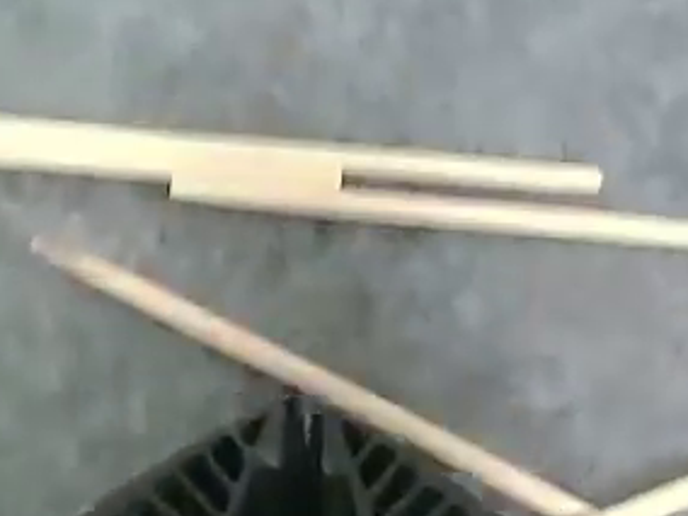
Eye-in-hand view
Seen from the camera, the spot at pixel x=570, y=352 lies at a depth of 9.6 inches.
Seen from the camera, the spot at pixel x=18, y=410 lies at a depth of 8.5 inches.
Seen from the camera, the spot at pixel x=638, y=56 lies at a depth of 11.4 inches.
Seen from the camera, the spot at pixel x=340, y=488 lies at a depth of 4.6 inches.
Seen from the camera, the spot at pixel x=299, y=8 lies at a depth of 10.8 inches.
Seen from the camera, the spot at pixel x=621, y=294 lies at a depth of 10.0 inches.
